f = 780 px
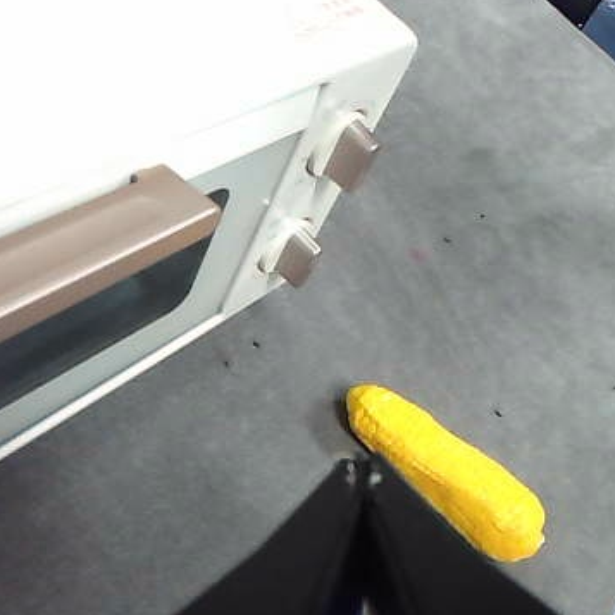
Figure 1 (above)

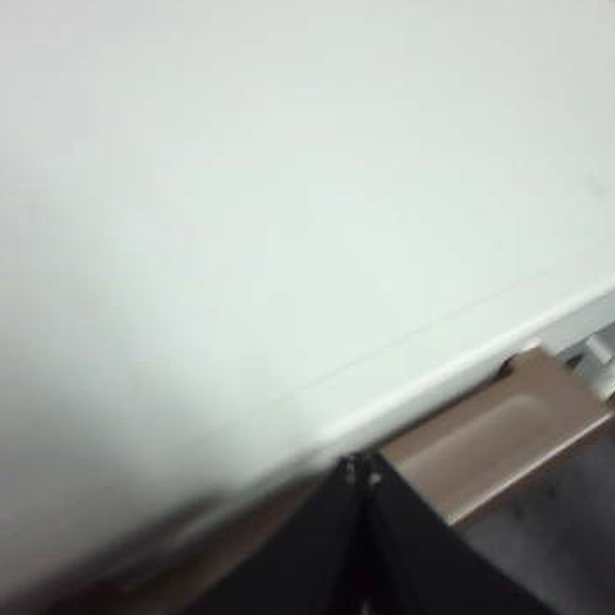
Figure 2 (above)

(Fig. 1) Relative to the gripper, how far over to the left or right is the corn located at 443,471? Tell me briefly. Roughly 4.4 cm to the right.
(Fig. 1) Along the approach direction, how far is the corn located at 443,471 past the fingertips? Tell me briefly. About 26.9 cm along the axis.
